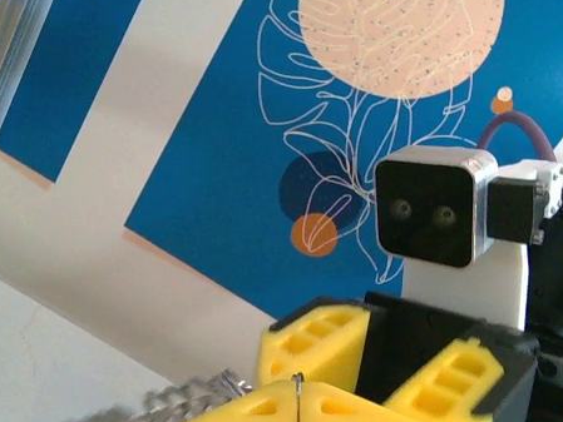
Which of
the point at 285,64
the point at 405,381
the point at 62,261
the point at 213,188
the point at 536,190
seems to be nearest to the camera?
the point at 536,190

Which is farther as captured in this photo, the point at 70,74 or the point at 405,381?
the point at 70,74

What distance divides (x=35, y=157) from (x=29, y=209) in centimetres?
7.7

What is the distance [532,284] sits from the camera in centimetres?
23.5

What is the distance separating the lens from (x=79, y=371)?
58.9cm

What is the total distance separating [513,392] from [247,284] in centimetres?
56.1

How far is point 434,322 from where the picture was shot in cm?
19.0

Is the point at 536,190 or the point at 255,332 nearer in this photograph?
the point at 536,190

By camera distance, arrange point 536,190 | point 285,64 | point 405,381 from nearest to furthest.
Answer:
point 536,190, point 405,381, point 285,64

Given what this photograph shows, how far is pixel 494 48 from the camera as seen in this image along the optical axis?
22.82 inches

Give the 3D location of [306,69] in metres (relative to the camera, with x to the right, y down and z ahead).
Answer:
(0.031, -0.174, 0.612)

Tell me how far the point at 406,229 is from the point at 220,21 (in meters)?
0.497

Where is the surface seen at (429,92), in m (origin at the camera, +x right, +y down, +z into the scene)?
(0.180, -0.145, 0.600)

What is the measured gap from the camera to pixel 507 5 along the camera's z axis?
568 mm

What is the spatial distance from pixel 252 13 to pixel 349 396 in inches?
23.26

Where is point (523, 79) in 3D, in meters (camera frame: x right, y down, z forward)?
(0.289, -0.157, 0.583)

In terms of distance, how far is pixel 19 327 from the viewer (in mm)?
599

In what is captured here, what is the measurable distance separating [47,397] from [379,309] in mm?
477

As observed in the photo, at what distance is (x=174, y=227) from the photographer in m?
0.678

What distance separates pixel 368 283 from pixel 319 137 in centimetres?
20.6

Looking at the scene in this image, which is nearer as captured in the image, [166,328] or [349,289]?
[349,289]

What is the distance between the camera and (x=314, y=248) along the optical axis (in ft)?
2.165

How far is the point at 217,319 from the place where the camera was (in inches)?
27.54
